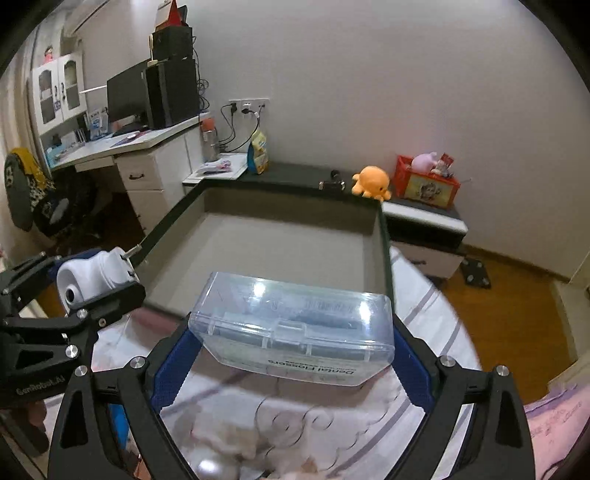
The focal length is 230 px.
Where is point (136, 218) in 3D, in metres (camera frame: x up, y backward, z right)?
(0.288, -1.557, -1.270)

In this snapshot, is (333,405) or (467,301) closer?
(333,405)

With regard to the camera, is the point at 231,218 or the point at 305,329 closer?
the point at 305,329

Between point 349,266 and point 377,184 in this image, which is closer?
point 349,266

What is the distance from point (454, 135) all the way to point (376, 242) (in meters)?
1.15

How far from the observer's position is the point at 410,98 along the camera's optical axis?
0.82m

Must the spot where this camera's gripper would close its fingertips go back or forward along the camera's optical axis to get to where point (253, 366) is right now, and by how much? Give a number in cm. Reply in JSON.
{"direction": "back", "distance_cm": 2.5}

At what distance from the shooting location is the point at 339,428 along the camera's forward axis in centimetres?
14.7

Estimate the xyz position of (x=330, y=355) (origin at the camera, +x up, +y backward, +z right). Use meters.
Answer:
(-0.040, -0.083, 0.016)

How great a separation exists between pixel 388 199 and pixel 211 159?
98.4cm

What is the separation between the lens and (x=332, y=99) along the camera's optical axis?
0.94 metres

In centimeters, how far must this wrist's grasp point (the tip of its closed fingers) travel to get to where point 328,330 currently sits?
4.4

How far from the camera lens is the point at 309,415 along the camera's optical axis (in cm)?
15.7

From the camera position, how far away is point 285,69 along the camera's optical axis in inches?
34.25

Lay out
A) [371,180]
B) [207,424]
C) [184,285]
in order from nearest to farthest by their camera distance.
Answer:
[207,424], [184,285], [371,180]

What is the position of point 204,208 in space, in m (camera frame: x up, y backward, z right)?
(0.074, -0.349, -0.141)

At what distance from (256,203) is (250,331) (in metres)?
0.27

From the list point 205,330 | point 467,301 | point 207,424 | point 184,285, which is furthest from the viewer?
point 467,301

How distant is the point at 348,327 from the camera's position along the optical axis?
0.09 metres

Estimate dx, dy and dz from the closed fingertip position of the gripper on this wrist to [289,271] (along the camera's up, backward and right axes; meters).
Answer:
(0.015, -0.141, -0.002)

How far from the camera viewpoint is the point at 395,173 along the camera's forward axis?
3.589 feet

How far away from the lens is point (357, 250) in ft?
0.97

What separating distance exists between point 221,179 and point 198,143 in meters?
0.98

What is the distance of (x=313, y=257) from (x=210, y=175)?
967 mm

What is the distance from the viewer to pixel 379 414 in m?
0.15

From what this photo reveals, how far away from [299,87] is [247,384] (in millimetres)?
1221

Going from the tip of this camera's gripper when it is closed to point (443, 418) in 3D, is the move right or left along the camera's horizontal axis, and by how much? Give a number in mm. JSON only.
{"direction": "right", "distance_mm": 42}
